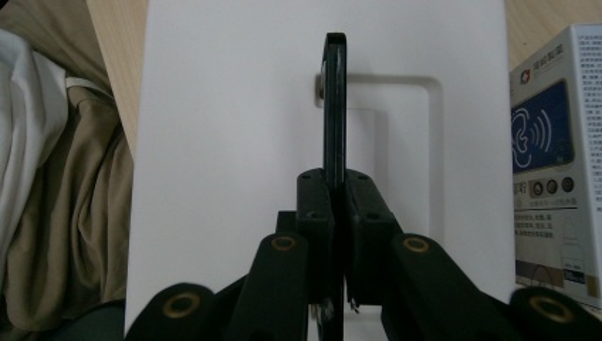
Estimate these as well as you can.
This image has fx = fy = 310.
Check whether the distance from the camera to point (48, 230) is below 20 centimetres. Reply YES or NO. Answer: NO
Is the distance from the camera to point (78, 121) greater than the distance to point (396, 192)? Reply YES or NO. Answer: YES
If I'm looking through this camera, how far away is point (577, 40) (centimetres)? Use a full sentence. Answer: From the viewpoint of this photo, point (577, 40) is 15.0 centimetres away.
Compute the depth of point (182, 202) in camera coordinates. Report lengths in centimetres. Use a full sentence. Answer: Point (182, 202) sits 13.5 centimetres from the camera.
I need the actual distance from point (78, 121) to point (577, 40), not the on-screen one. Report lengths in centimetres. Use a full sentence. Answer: The vector from point (78, 121) to point (577, 40) has a length of 43.1 centimetres.
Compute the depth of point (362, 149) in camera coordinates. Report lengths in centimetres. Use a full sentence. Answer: The range from the camera to point (362, 149) is 13.6 centimetres.
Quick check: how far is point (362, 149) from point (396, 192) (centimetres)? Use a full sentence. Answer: Between point (362, 149) and point (396, 192), the distance is 2.4 centimetres.
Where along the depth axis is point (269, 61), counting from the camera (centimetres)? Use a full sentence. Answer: Point (269, 61) has a depth from the camera of 14.5 centimetres.
